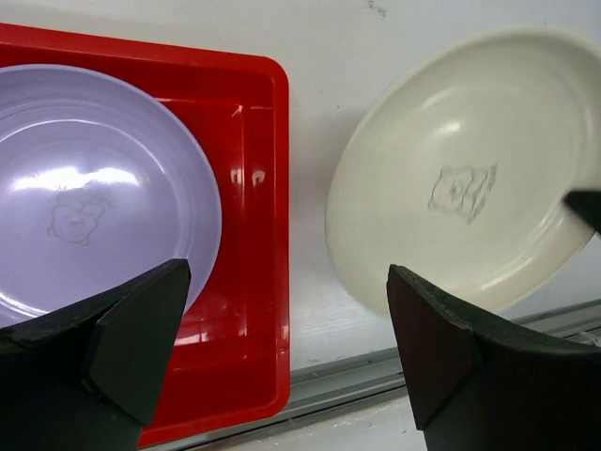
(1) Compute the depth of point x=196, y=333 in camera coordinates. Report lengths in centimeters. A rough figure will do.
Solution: About 35 cm
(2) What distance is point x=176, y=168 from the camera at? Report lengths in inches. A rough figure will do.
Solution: About 11 in
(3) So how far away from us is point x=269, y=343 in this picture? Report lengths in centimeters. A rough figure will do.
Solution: About 32 cm
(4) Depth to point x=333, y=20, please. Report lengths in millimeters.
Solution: About 374 mm
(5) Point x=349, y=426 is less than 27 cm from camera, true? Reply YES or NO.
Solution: NO
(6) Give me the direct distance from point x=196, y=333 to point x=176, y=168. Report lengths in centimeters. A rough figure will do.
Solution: About 16 cm
